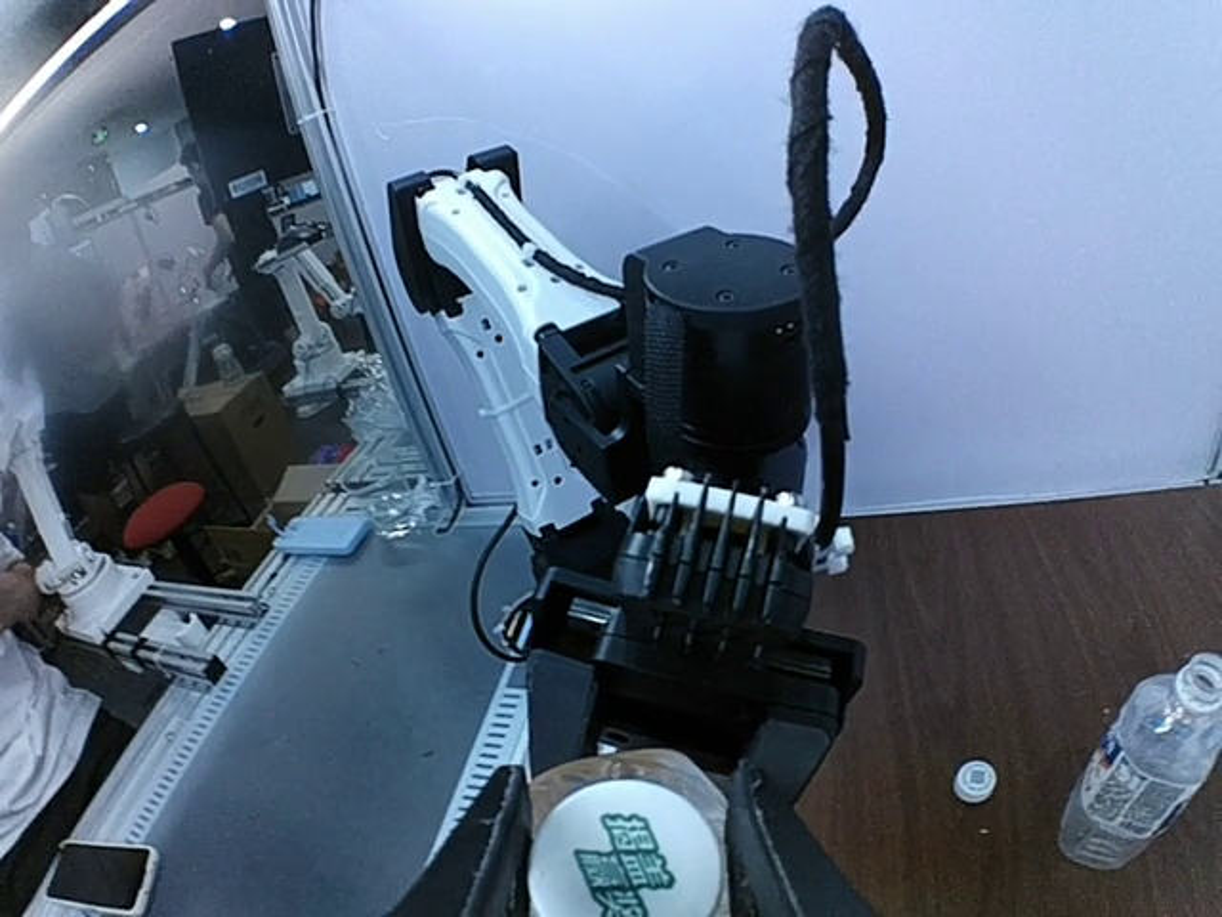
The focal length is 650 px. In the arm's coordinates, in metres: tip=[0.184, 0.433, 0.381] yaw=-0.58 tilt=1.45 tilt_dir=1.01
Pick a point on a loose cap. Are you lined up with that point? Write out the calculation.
Loose cap: pixel (976, 780)
Going straight down, the gripper lands at: (630, 801)
Gap right in the image ≈ 0.197 m
Gap up in the image ≈ 0.154 m
Image right, in the arm's axes = (cos(yaw), sin(yaw)) = (cos(-0.58), sin(-0.58)) = (0.836, -0.548)
Image up, in the arm's axes = (-sin(yaw), cos(yaw)) = (0.548, 0.836)
Move = gap right * image right + gap up * image up = 0.197 * (0.836, -0.548) + 0.154 * (0.548, 0.836) = (0.249, 0.021) m
New position = tip + move = (0.184, 0.433) + (0.249, 0.021) = (0.433, 0.454) m
Distance to move = sqrt(0.249^2 + 0.021^2) = 0.250 m
Lined up (within 0.02 m)? 0.250 >= 0.02, so no
